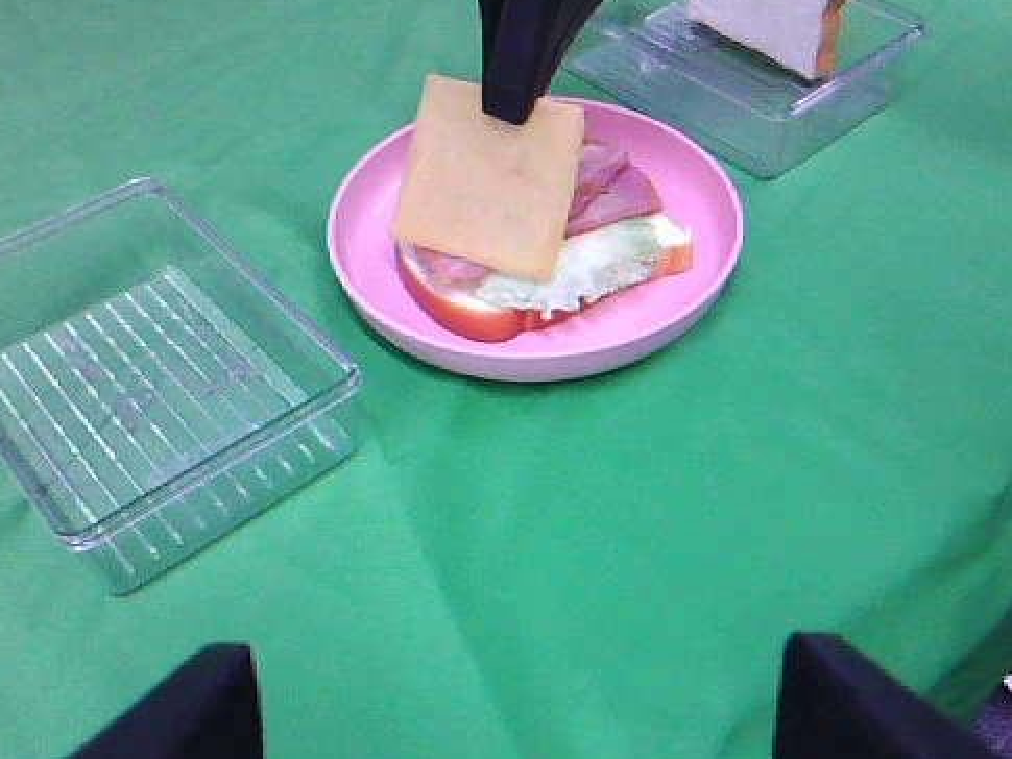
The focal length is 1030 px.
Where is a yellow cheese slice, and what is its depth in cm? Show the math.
Position in the image: (468, 213)
Edges: (407, 160), (572, 195)
Size in pixels = sqrt((572 - 407)^2 + (195 - 160)^2) = 169 px
True size ≈ 8.0 cm
Distance = focal length * true size / size in pixels = 1030 * 8.0 / 169 = 48.8 cm
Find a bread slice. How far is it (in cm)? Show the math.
Position in the image: (622, 255)
Edges: (414, 296), (692, 262)
Size in pixels = sqrt((692 - 414)^2 + (296 - 262)^2) = 280 px
True size ≈ 14.1 cm
Distance = focal length * true size / size in pixels = 1030 * 14.1 / 280 = 51.9 cm
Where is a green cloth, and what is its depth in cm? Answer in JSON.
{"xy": [520, 620], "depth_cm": 40.7}
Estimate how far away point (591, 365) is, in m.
0.47
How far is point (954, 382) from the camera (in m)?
0.48
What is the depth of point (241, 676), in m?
0.11
